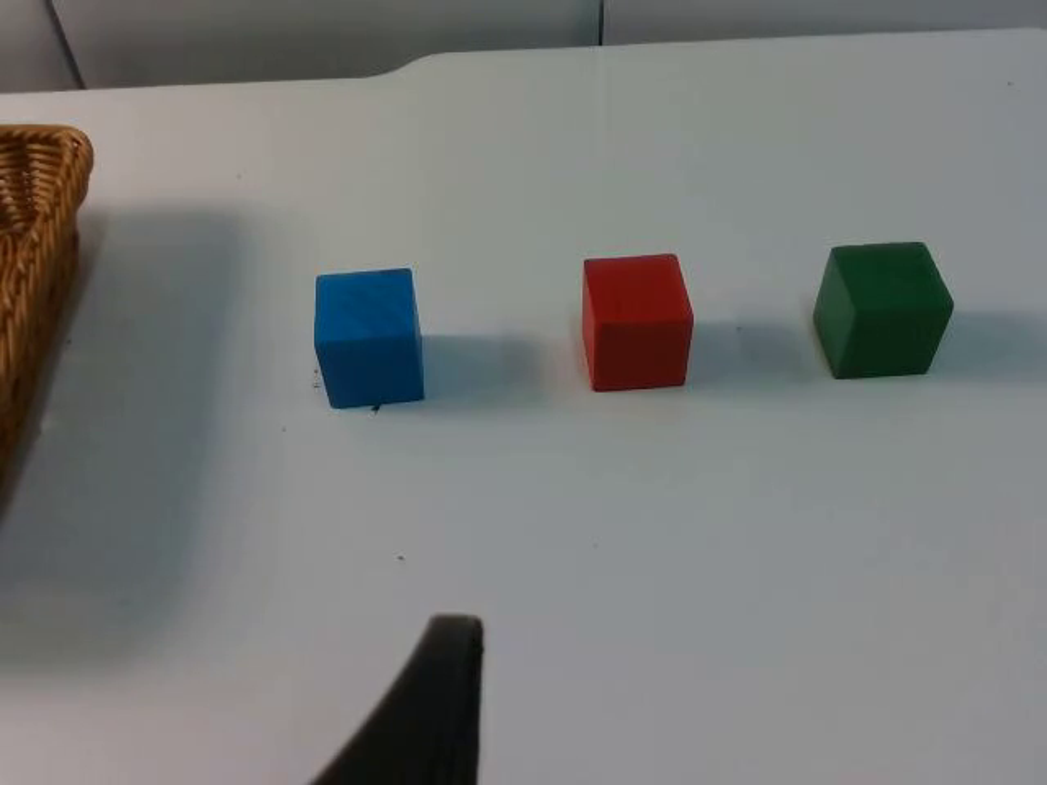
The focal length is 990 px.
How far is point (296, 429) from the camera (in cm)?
49.8
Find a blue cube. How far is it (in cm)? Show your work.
Position in the image: (368, 336)
Opposite edges: (362, 272), (373, 408)
Size in pixels = √((373 − 362)² + (408 − 272)²) = 136 px
True size ≈ 6.8 cm
Distance = focal length × true size ÷ size in pixels = 990 × 6.8 ÷ 136 = 49.5 cm
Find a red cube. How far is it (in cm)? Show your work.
Position in the image: (637, 321)
Opposite edges: (633, 255), (641, 388)
Size in pixels = √((641 − 633)² + (388 − 255)²) = 133 px
True size ≈ 6.6 cm
Distance = focal length × true size ÷ size in pixels = 990 × 6.6 ÷ 133 = 49.1 cm
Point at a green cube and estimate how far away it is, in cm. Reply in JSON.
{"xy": [884, 309], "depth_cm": 47.2}
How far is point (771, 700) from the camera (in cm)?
39.7
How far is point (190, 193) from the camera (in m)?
0.63
